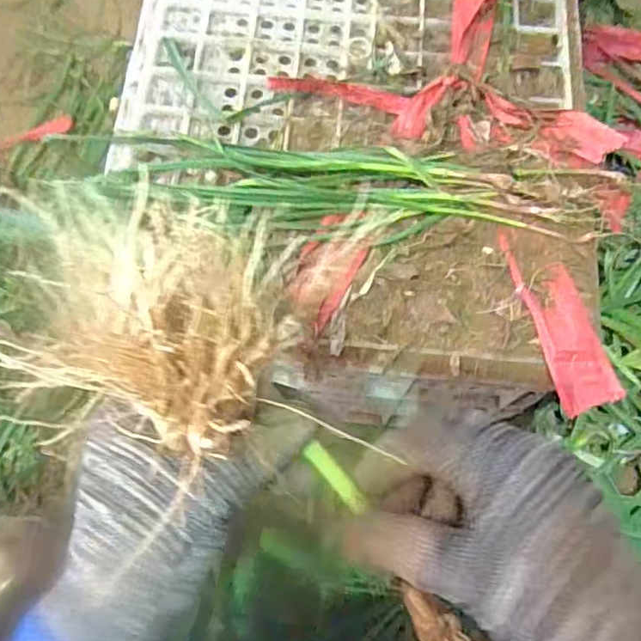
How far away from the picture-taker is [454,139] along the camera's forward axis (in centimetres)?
49.9

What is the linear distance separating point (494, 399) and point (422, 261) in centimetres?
16.4

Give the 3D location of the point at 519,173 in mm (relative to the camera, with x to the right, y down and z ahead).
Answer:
(161, -119, 479)

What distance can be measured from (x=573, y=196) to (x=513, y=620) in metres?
0.368

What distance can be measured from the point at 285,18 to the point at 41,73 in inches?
22.12

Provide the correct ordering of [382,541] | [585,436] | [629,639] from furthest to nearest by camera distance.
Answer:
[585,436] → [382,541] → [629,639]

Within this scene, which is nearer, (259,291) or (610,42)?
(259,291)

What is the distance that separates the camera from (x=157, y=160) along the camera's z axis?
0.511m

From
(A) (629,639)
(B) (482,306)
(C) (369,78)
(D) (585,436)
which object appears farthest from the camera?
(D) (585,436)

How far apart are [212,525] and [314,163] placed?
34.5 cm

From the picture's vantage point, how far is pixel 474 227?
0.472 meters

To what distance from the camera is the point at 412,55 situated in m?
0.543

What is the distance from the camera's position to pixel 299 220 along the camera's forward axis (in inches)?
18.98

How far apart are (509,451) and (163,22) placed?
0.519 meters

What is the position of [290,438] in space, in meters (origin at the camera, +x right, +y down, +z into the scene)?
(-0.011, 0.045, 0.229)

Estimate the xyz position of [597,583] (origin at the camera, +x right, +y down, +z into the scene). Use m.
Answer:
(0.093, 0.088, 0.199)

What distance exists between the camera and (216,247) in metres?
0.474

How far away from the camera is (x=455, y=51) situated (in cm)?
52.9

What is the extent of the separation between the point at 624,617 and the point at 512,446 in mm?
64

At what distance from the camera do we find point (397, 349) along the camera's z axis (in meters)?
0.449

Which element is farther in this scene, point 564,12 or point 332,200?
point 564,12

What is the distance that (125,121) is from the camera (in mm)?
529
